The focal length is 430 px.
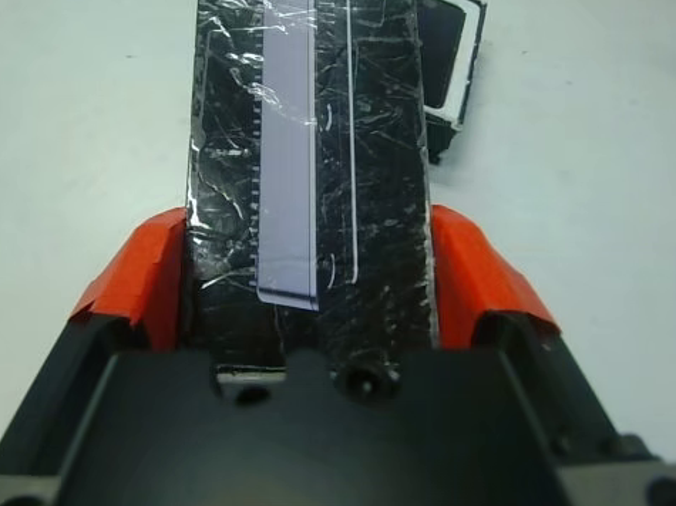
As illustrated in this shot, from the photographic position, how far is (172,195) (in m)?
0.149

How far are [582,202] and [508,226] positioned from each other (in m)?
0.044

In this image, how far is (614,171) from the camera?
0.701ft

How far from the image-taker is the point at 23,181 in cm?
13.7

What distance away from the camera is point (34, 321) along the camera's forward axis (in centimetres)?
11.7

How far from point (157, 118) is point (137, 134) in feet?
0.037

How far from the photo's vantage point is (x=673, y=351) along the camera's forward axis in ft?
0.533

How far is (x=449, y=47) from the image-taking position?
7.95 inches

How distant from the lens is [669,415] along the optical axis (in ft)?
0.484

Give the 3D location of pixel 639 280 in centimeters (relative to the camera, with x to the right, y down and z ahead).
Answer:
(11.9, 1.1, 17.8)

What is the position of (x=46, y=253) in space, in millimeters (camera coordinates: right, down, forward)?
(-91, 0, 127)

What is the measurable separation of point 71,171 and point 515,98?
20.8 cm

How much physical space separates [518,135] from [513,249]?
70 mm

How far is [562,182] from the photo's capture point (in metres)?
0.200

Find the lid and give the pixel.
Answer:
[308,112]
